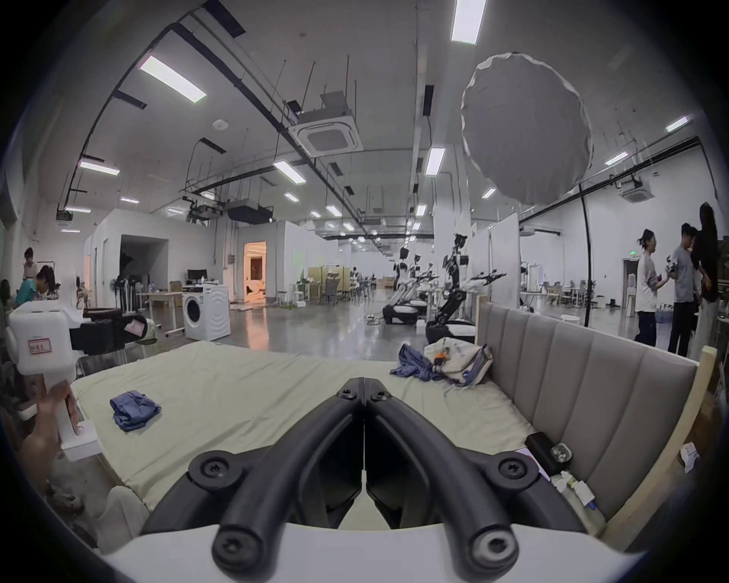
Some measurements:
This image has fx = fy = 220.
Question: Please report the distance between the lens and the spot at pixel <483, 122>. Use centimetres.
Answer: 84.7 cm

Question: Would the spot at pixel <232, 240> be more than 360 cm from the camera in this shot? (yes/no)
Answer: Yes

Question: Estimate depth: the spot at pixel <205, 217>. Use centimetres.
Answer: 621.3 cm

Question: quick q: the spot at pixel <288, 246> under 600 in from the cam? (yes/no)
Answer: Yes

